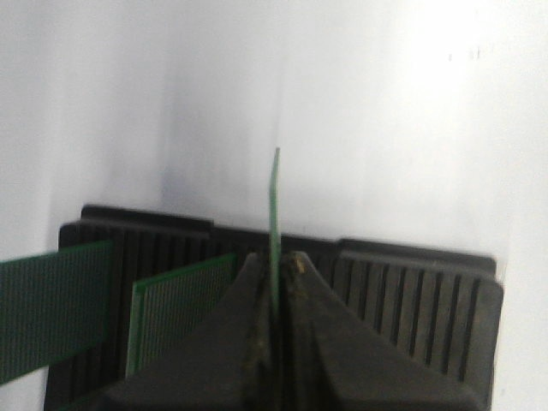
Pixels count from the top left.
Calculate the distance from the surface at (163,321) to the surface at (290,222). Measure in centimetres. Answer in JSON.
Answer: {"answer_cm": 10.9}
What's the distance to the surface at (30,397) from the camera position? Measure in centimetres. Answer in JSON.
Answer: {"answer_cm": 29.6}
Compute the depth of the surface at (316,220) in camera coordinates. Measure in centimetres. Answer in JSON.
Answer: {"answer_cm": 27.5}
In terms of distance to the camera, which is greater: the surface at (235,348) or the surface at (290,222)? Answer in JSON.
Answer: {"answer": "surface at (290,222)"}
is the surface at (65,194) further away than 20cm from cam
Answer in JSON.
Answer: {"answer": true}
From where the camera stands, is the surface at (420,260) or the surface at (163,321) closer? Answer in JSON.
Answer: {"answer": "surface at (163,321)"}
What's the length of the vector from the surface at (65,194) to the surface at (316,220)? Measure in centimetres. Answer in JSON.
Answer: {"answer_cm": 17.8}
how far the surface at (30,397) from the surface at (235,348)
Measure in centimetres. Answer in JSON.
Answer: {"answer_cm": 30.4}
